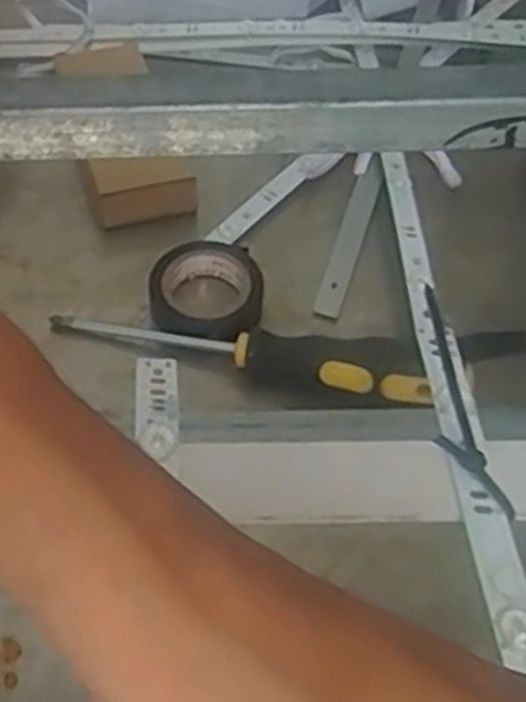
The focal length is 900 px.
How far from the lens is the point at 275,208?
53.1 cm

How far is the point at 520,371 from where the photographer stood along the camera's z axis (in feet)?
1.548

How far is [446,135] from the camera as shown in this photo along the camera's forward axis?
0.280m

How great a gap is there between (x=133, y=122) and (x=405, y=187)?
0.281 meters

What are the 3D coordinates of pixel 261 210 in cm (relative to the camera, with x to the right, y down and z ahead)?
(-0.1, -8.3, 52.5)

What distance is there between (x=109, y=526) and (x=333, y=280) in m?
0.346

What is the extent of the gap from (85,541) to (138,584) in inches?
0.47

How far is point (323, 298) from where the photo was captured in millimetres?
491

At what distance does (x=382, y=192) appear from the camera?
0.521 m

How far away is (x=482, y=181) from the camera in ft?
1.805

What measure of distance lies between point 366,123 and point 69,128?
0.300ft

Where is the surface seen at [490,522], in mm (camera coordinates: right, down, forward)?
(69, 51, 302)

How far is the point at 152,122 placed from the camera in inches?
10.50

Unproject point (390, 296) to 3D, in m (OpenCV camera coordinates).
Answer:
(0.066, -0.030, 0.483)

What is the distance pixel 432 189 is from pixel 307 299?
0.122 meters

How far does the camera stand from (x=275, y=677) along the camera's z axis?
0.158 meters

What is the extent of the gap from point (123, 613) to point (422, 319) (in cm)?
33.1

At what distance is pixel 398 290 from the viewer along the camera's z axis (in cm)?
48.3
